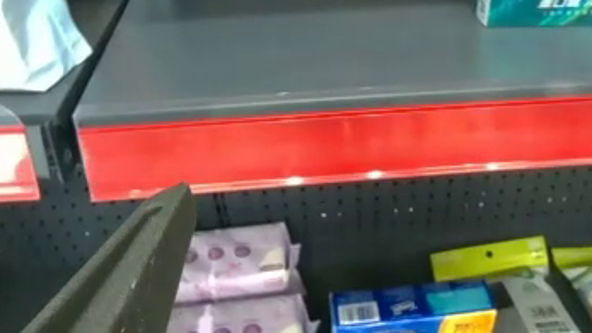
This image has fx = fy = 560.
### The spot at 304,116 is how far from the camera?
Approx. 12.6 inches

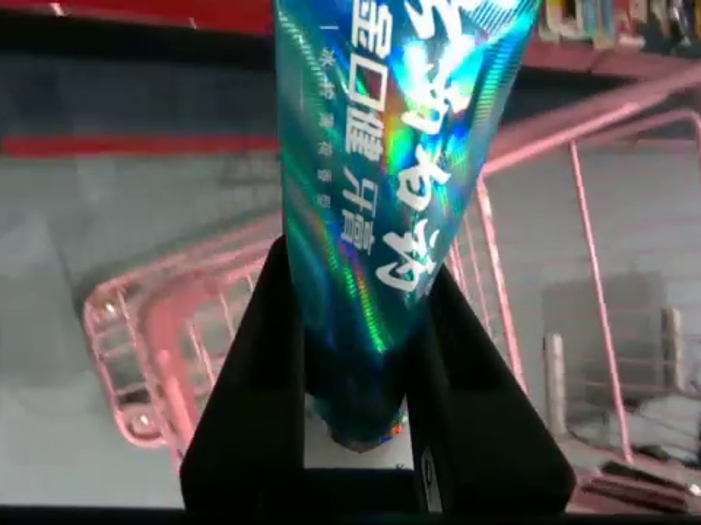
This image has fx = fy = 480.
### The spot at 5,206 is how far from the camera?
Approx. 28.0 inches

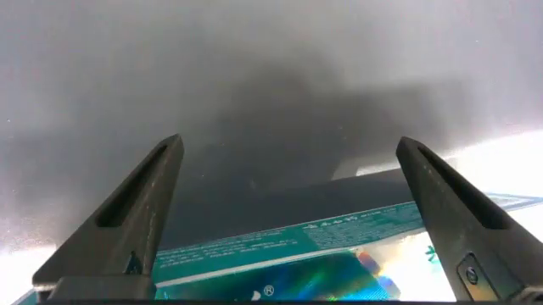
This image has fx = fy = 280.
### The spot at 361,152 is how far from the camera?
Approx. 6.2 inches

